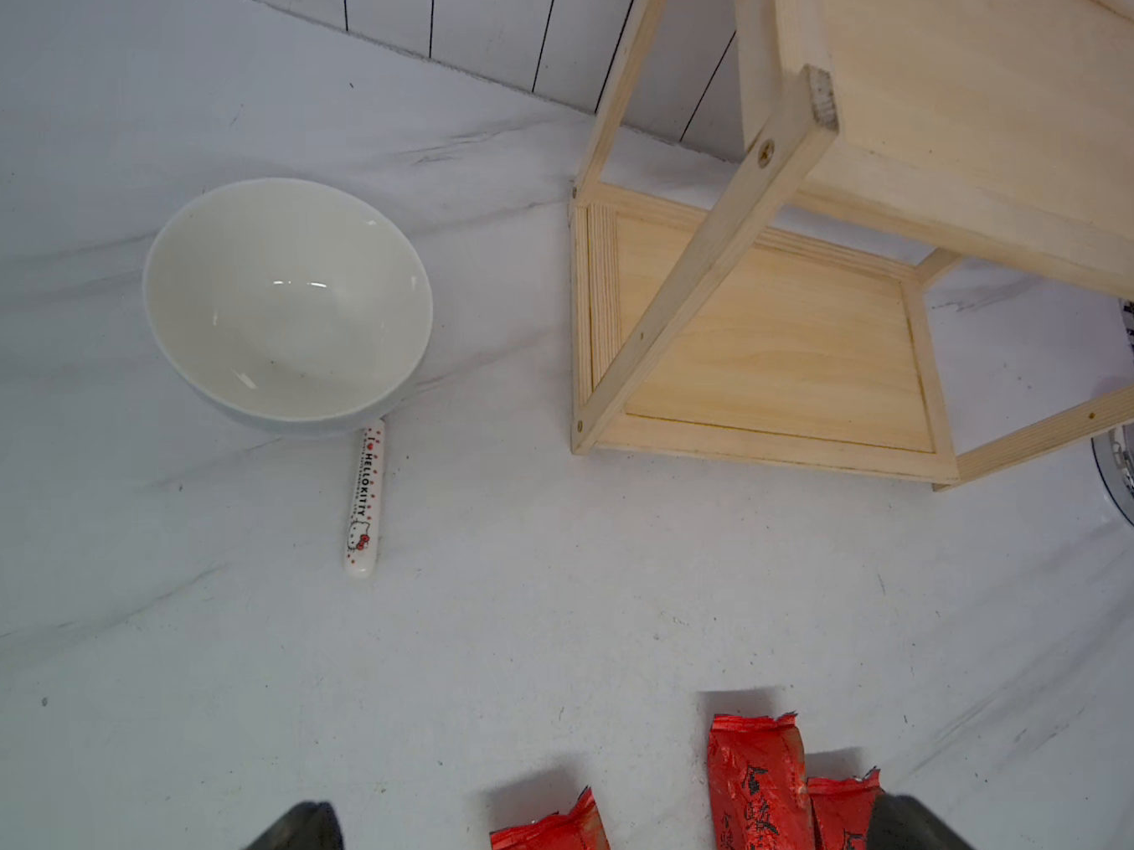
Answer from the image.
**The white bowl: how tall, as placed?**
6.0 cm

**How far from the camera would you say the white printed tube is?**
28.9 cm

